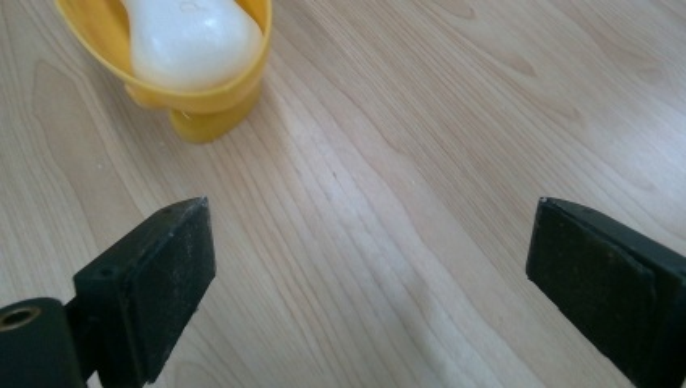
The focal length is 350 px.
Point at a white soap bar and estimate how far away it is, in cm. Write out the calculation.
Position in the image: (196, 36)
Opposite edges: (131, 45), (259, 45)
Size in pixels = 259 − 131 = 128 px
Actual size ≈ 4.6 cm
Distance from the camera = focal length × actual size ÷ size in pixels = 350 × 4.6 ÷ 128 = 12.6 cm
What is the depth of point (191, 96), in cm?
12.7
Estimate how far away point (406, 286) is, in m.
0.151
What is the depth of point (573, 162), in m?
0.176
